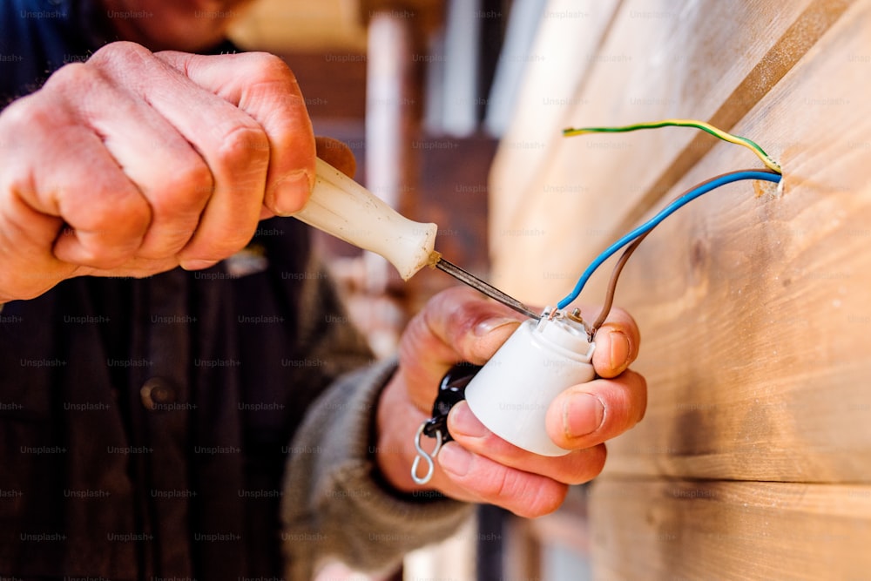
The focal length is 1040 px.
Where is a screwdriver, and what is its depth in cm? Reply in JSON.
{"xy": [384, 232], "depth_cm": 41.4}
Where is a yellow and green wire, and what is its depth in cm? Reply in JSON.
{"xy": [686, 123], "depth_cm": 40.1}
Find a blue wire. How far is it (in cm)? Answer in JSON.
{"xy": [661, 218], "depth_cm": 38.8}
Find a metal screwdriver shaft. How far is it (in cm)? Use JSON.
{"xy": [483, 287], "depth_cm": 42.3}
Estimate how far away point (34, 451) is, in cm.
57.8
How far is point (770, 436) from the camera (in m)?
0.384
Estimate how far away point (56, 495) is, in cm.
59.4
